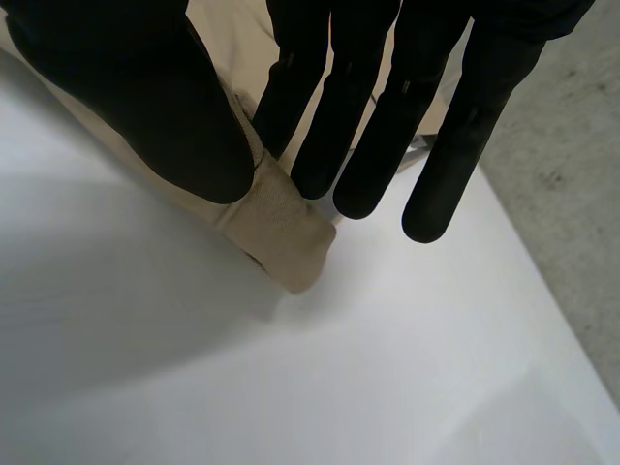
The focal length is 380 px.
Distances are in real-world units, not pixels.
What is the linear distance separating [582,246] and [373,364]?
1.442ft

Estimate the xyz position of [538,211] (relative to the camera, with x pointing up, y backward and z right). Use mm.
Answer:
(24, -519, 317)

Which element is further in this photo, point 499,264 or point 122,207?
point 499,264

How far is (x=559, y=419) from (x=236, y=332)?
0.312 m

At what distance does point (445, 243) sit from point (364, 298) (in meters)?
0.145

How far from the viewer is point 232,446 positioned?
0.424 ft

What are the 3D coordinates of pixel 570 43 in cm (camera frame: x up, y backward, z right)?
(24.0, -48.8, 34.0)

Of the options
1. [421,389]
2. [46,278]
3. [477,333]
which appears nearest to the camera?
[46,278]

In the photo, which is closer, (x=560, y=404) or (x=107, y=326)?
(x=107, y=326)

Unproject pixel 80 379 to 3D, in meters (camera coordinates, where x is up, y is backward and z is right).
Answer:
(-0.044, -0.111, -0.066)

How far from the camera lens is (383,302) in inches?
8.72

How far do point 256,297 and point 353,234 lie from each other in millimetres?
90

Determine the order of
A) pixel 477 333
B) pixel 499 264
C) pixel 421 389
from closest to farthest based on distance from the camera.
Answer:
pixel 421 389 < pixel 477 333 < pixel 499 264

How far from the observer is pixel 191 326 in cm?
13.9

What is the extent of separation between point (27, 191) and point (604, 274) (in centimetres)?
58.5

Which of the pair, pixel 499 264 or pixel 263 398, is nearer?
pixel 263 398

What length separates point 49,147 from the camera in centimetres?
13.7

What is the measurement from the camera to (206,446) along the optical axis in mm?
124

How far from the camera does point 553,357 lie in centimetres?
38.1

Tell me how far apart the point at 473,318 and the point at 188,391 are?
0.235 m

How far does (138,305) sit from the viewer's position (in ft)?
0.430

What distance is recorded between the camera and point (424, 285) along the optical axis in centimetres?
26.4

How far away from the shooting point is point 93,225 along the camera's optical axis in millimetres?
134
